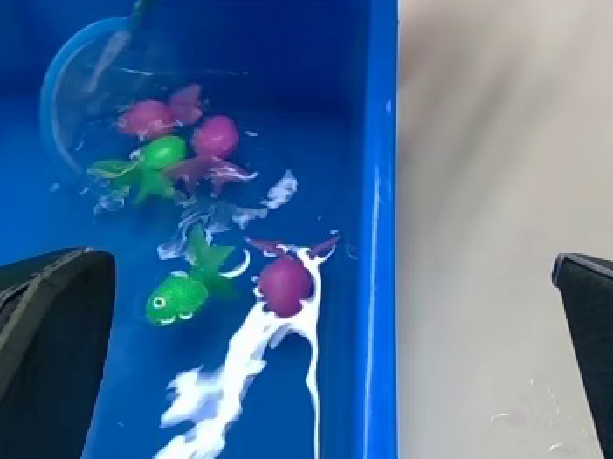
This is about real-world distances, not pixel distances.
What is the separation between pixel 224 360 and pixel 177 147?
0.083 metres

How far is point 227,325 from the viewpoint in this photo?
21.9 cm

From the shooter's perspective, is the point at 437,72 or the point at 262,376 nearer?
the point at 262,376

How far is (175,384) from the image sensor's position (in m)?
0.207

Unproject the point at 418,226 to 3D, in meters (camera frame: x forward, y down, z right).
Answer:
(0.262, -0.001, 0.042)

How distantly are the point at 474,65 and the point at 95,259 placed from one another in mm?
280

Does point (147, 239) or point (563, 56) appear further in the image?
point (563, 56)

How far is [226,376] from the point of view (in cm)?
20.9

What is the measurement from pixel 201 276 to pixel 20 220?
0.073 metres

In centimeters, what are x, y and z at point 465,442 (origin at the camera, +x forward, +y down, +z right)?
(20.9, 6.6, 4.8)

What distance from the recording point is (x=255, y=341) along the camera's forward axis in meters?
0.216

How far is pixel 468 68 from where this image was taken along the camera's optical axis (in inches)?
13.04

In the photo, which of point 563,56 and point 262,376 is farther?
point 563,56

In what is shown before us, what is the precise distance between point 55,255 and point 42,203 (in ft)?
0.564

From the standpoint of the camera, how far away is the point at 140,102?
0.262 meters

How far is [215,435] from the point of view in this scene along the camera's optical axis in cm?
19.9

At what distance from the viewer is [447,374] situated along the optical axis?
222mm

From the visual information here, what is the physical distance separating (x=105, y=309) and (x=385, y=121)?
132 mm

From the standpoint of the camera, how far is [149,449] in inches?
7.72

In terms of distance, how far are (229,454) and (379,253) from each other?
73 millimetres

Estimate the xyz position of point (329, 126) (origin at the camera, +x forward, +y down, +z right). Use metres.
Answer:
(0.271, -0.040, 0.008)
